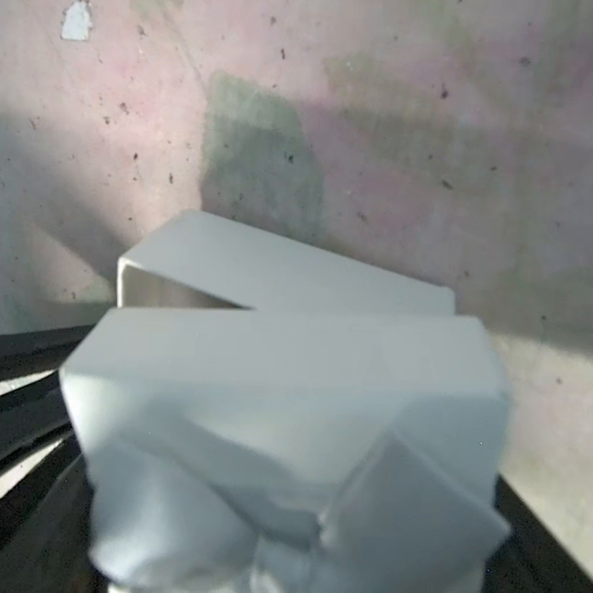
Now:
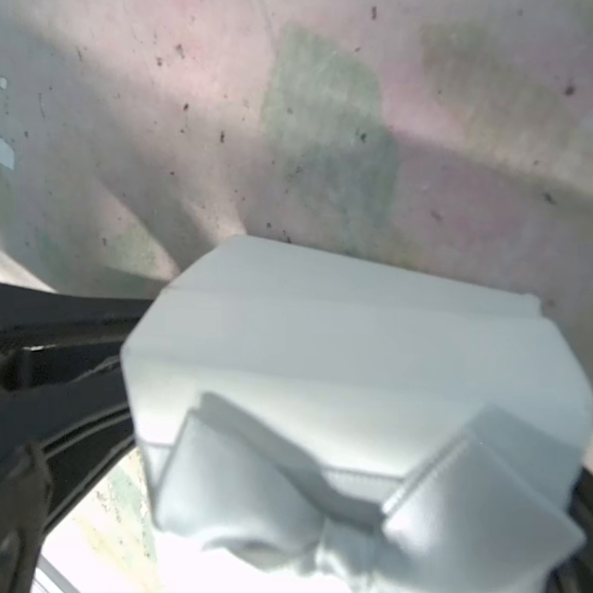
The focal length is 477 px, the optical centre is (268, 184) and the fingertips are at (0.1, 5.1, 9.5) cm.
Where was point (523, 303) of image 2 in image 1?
[441, 295]
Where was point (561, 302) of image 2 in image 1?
[473, 271]
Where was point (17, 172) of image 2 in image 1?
out of view
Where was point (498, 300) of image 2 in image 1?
[420, 293]
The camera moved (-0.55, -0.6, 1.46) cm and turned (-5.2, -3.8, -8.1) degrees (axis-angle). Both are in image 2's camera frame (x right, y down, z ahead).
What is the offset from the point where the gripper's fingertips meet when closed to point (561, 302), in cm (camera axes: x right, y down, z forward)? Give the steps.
In image 1: (473, 271)
Lens distortion: small
With the camera's turn undone = (473, 271) rotated by (5.2, 3.8, 8.1) degrees = (496, 259)
Parallax in x = 496 - 561 = -65 px
Pixels from centre = 496 - 268 = 228 px
Depth = (focal length × move right - pixels from centre × move ahead) / parallax = (477 × (-0.55) - 228 × 1.46) / (-65) = (-262.35 - 332.88) / (-65) = -595.23 / (-65) = 9.2 cm
Right of the camera ≈ 5.6 cm
Down from the camera ≈ 2.1 cm
Offset = (right, down, depth) - fingertips = (5.6, 2.1, 9.2) - (0.1, 5.1, 9.5) = (5.5, -3.0, -0.3) cm
If I closed now, would that point be between the fingertips? no
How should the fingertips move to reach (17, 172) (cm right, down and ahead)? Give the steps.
In image 1: out of view, so can't triangulate
Depth ≈ 17.0 cm
Right of the camera = (x - centre x) × depth / focal length = (17 - 268) × 17.0 / 477 = -8.9 cm
Down from the camera = (y - centre y) × depth / focal length = (172 - 184) × 17.0 / 477 = -0.4 cm
Offset = (right, down, depth) - fingertips = (-8.9, -0.4, 17.0) - (0.1, 5.1, 9.5) = (-9.0, -5.5, 7.5) cm
If I closed now, would that point be between the fingertips? no
